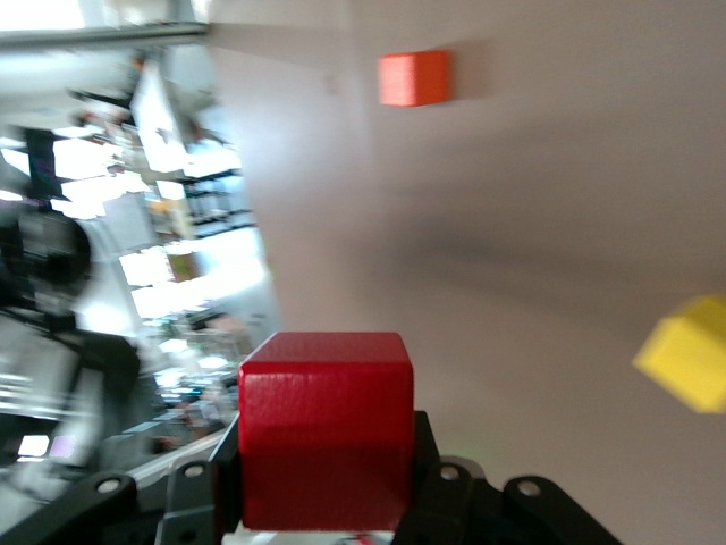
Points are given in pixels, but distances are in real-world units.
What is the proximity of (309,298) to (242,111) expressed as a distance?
1.595 feet

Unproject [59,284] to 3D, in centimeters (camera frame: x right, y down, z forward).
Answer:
(-18.6, 0.6, 26.4)

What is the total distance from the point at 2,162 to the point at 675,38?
0.422 m

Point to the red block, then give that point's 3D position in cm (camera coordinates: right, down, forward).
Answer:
(327, 386), at (-1.1, 3.2, 12.5)

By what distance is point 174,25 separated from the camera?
1.121 metres

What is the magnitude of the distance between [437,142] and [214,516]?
1.514 ft

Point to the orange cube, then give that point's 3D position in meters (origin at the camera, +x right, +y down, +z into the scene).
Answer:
(414, 77), at (0.047, -0.191, 0.425)

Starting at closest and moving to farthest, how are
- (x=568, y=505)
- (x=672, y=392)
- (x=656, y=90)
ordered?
1. (x=568, y=505)
2. (x=656, y=90)
3. (x=672, y=392)

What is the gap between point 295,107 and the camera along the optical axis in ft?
2.605

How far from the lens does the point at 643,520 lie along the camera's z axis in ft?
1.322

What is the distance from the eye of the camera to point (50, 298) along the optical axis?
0.260 metres

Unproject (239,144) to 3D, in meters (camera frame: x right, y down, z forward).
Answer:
(-0.337, -0.346, 1.171)

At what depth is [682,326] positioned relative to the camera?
274mm

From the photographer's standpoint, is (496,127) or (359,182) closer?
(496,127)

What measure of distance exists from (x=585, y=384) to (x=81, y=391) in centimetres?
40.9

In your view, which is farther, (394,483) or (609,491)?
(609,491)

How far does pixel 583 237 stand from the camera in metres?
0.369

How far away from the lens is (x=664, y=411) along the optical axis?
35.3cm

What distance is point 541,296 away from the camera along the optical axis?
0.430 m
